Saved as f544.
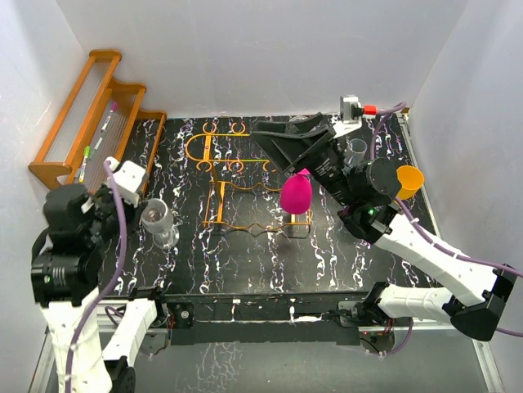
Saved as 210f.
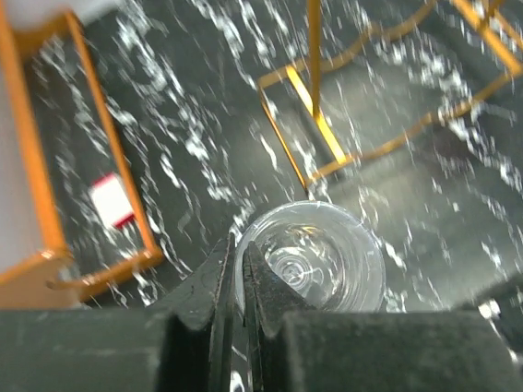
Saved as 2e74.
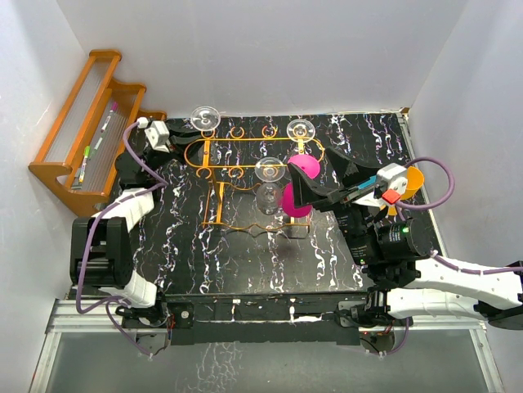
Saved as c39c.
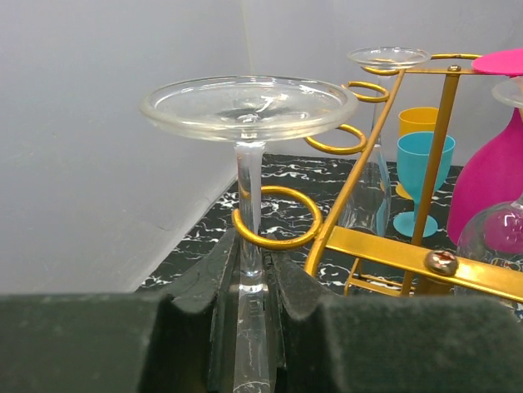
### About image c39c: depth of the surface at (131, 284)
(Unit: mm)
About 585 mm.

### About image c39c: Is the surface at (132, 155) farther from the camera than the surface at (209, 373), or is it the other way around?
The surface at (132, 155).

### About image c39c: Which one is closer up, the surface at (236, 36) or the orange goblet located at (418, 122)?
The orange goblet located at (418, 122).

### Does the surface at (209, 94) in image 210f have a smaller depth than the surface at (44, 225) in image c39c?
No.

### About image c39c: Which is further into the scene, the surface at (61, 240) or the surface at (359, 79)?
The surface at (359, 79).

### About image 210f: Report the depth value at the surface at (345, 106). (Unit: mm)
About 516 mm.

